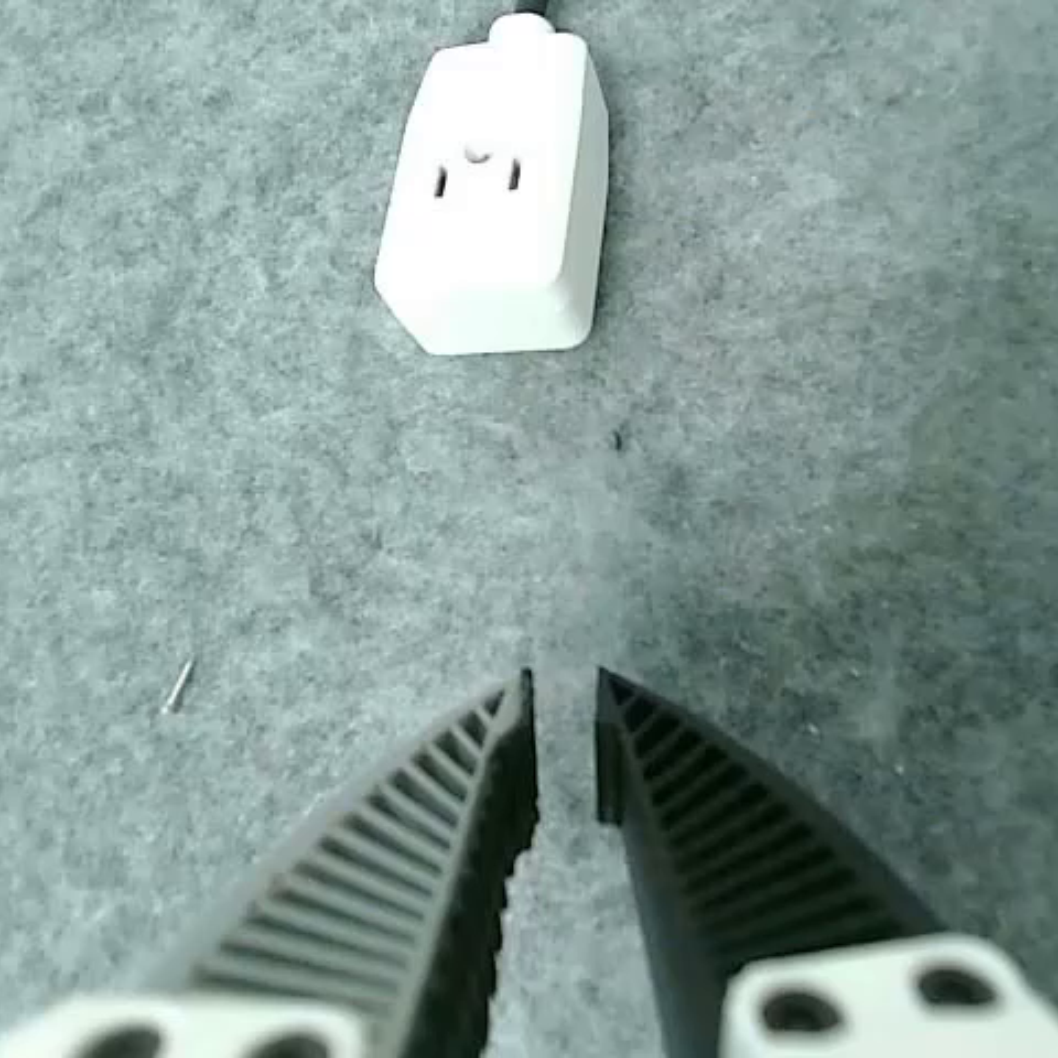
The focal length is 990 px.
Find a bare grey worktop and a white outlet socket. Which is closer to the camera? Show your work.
Bare grey worktop: pixel (206, 488), depth ≈ 17.6 cm
White outlet socket: pixel (494, 199), depth ≈ 14.7 cm
Comparison: 14.7 < 17.6
Closer: white outlet socket
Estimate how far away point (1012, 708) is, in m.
0.137
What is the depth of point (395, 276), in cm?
14.7
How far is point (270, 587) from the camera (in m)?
0.168
